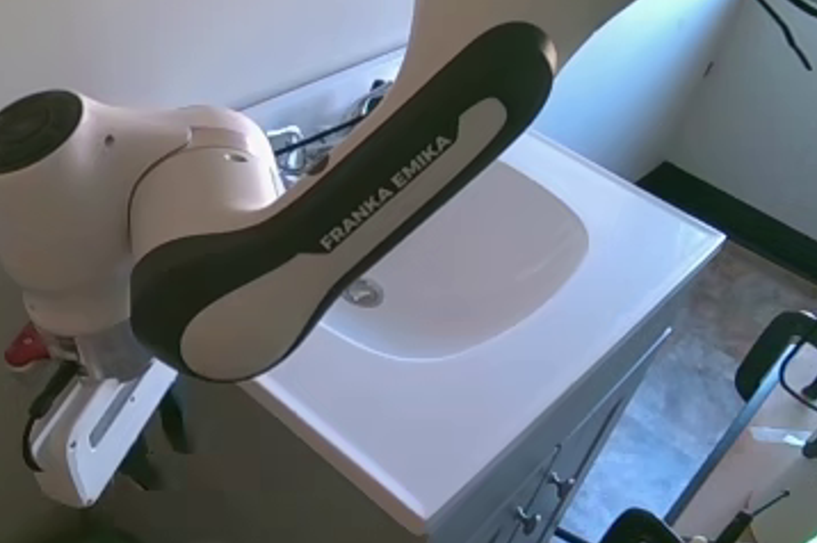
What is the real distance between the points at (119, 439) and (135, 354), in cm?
8.0
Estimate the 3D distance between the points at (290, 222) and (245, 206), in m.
0.05
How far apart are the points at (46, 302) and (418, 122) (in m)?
0.26
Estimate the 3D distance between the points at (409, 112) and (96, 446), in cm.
32.3
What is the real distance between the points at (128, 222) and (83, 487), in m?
0.19
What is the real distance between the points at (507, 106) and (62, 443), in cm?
34.4
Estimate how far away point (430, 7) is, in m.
0.45
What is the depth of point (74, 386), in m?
0.60
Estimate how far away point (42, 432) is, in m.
0.58
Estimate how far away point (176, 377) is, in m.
0.71
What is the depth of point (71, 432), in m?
0.59
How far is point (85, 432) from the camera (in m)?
0.60
